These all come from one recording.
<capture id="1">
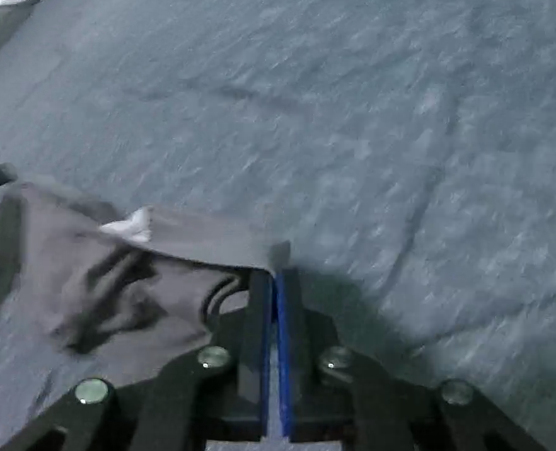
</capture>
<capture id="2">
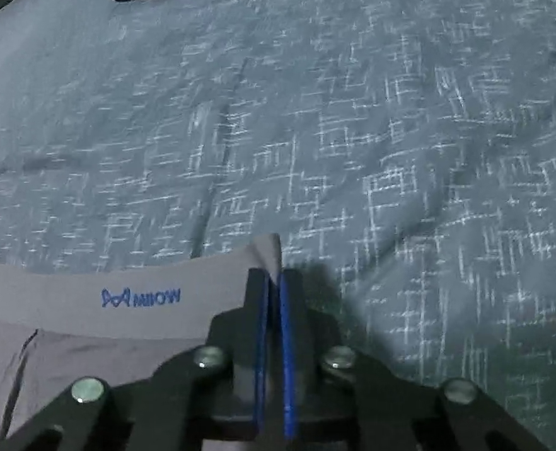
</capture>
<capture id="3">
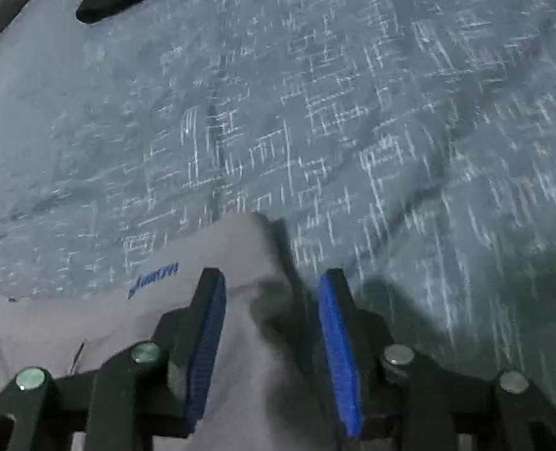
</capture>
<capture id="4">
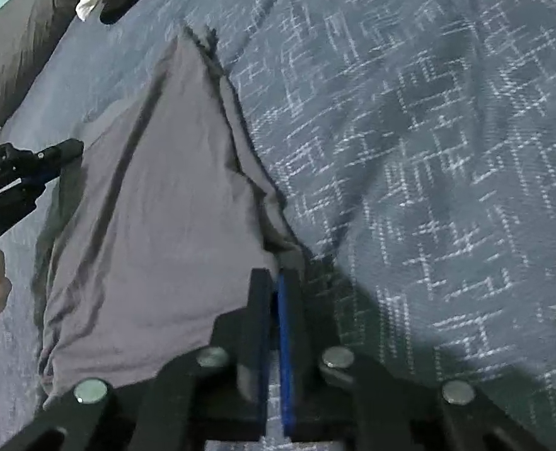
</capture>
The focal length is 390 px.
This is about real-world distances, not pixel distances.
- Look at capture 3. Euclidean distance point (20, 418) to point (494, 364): 13.8 cm.
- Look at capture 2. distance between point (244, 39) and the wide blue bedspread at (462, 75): 15.2 cm.
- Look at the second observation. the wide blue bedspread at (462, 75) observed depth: 17.6 cm.
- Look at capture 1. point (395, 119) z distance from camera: 21.5 cm.
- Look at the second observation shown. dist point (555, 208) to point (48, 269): 26.1 cm.
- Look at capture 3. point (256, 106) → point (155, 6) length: 20.5 cm.
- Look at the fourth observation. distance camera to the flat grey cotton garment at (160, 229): 20.1 cm.
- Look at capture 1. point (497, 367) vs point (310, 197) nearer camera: Point (497, 367).
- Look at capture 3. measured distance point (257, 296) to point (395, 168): 7.5 cm.
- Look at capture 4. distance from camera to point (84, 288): 23.7 cm.
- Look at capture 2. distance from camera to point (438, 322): 13.2 cm.
